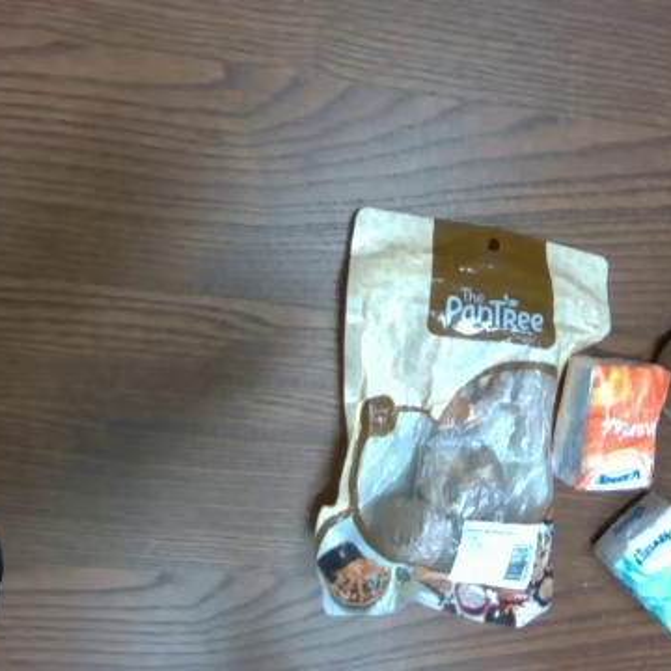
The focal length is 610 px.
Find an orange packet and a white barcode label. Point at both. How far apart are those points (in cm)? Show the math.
Orange packet: pixel (616, 390), depth ≈ 33.3 cm
White barcode label: pixel (496, 550), depth ≈ 33.6 cm
Gap in the image plane ≈ 11.1 cm
Depth gap = 33.6 − 33.3 = 0.3 cm
Distance = √(gap in the image plane² + depth gap²) = √(11.1² + 0.3²) = 11.1 cm
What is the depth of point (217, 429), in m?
0.34
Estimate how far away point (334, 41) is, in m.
0.32
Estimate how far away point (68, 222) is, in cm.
31.7
